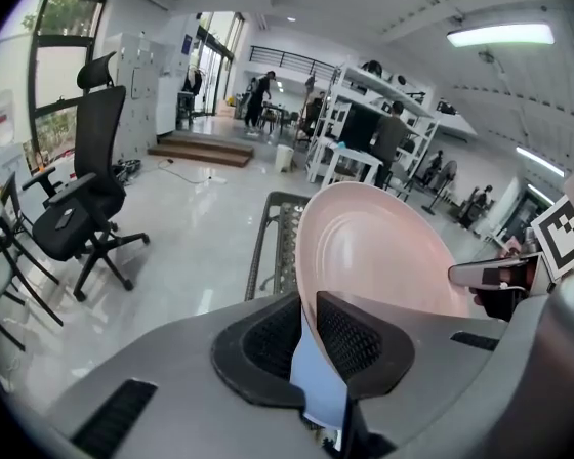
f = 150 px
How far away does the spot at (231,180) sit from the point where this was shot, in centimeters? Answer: I'd estimate 189.2 centimeters.
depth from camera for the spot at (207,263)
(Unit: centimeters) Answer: Close to 100.6 centimeters.
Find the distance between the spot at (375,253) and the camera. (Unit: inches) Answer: I'd estimate 6.2 inches.
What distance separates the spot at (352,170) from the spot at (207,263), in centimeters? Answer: That's roughly 214.2 centimeters.
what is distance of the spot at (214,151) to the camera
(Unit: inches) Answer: Roughly 90.8 inches from the viewpoint.
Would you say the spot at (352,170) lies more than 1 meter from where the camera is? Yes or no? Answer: Yes
